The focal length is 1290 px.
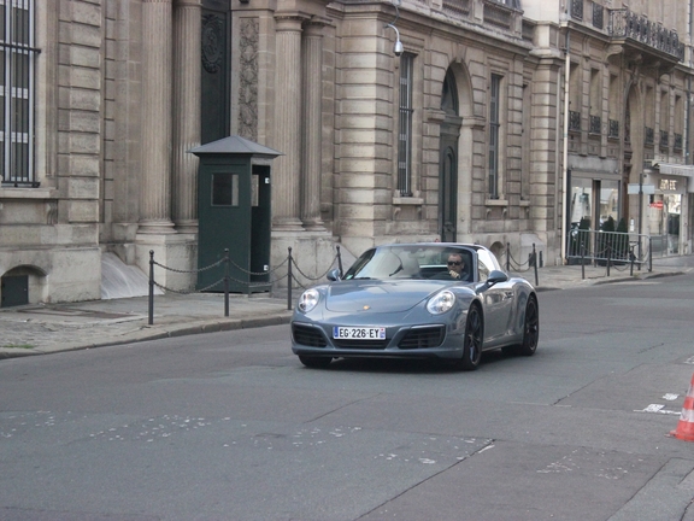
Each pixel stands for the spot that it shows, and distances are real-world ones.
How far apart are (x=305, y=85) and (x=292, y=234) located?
348 centimetres

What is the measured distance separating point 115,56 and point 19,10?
3342 millimetres

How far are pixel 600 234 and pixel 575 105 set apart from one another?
14.9 feet

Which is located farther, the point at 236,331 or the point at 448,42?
the point at 448,42

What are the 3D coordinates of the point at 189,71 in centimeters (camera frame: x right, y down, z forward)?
(-299, -358, 2451)

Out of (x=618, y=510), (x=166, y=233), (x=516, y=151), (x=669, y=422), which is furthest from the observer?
(x=516, y=151)

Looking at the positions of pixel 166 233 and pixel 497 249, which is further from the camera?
pixel 497 249

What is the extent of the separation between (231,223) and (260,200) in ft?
4.91

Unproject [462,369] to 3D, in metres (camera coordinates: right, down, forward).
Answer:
(1.16, 1.10, 13.07)

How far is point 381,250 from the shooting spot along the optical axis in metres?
14.4

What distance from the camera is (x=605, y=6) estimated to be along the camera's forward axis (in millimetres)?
46852

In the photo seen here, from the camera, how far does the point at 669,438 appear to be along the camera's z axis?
30.8ft

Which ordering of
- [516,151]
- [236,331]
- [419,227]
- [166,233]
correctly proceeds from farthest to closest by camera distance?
[516,151] → [419,227] → [166,233] → [236,331]

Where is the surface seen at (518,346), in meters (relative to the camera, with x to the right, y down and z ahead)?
(1.99, 1.00, 15.01)

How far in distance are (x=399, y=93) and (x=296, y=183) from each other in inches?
233

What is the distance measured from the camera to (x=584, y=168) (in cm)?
4560

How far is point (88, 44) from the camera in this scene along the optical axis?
21.1 meters

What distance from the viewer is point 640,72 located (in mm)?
51025

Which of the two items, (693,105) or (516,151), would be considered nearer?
(516,151)

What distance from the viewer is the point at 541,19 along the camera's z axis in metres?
41.5

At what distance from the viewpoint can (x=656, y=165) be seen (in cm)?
5203

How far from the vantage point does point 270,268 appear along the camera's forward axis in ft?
83.1

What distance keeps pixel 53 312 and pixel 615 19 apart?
32.8m
